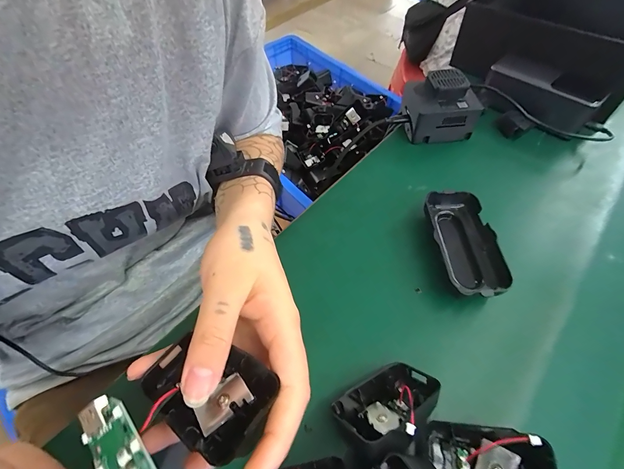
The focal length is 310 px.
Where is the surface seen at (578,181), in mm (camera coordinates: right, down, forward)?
(308, -61, 347)

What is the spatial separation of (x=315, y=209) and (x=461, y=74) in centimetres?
23.8

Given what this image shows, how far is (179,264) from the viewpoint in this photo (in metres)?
0.343

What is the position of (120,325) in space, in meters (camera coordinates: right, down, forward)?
(-0.192, 0.091, 0.308)

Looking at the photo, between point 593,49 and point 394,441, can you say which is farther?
point 593,49

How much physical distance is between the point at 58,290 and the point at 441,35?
0.981 m

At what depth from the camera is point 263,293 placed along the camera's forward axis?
0.175m

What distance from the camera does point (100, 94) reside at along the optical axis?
6.82 inches

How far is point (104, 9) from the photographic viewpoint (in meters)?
0.158

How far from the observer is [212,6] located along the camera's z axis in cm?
19.0

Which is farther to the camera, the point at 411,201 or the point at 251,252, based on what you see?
the point at 411,201

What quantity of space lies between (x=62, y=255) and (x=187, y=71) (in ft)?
0.503

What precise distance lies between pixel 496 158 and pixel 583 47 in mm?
155

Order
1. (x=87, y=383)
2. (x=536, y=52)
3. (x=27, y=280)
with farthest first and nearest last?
(x=536, y=52), (x=87, y=383), (x=27, y=280)

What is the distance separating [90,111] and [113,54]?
34mm

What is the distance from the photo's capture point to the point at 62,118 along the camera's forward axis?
0.169 m

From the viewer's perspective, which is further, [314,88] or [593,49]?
[314,88]

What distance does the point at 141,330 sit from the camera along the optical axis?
1.047 feet

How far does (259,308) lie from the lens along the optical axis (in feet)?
0.565

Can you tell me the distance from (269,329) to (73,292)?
226mm

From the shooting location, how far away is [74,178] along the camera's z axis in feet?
0.630

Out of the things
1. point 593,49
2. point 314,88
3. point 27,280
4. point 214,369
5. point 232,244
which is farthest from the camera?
point 314,88

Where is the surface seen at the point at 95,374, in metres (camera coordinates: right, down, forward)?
(-0.213, 0.138, 0.302)
